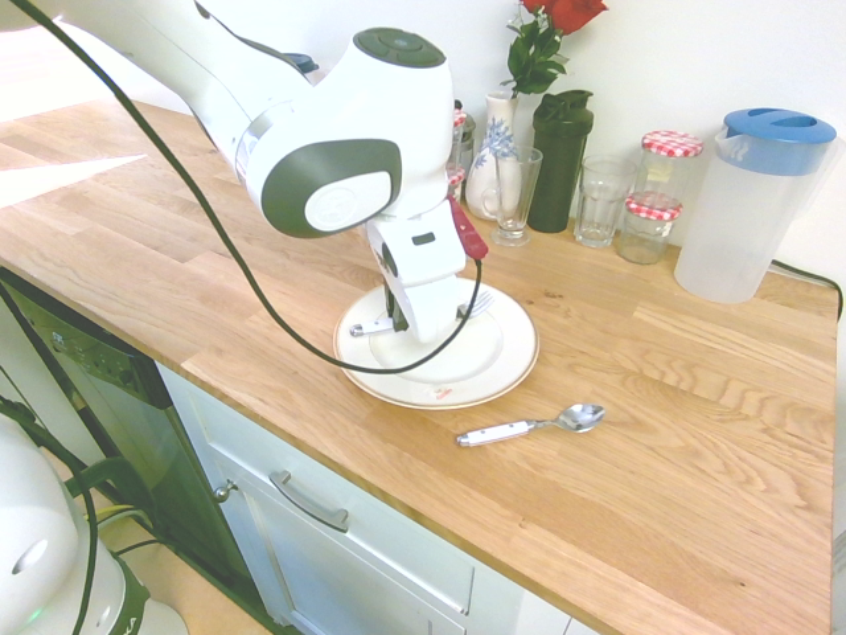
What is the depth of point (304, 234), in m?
0.394
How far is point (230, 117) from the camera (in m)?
0.390
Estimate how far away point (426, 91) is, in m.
0.375
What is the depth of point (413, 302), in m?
0.469
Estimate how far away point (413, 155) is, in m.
0.407
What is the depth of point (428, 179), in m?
0.438
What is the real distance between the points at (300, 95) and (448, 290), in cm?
20.2
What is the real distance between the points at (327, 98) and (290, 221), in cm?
8.9
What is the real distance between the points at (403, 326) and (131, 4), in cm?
40.5
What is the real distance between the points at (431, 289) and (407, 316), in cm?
5.5
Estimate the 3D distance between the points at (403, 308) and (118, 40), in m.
0.307
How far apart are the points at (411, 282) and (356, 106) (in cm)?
15.3
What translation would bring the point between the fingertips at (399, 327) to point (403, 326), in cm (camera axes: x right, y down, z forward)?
0.5, -0.2, -1.5
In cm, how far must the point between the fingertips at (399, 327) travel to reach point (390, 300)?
5.5
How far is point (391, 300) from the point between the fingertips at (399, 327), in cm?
6.0
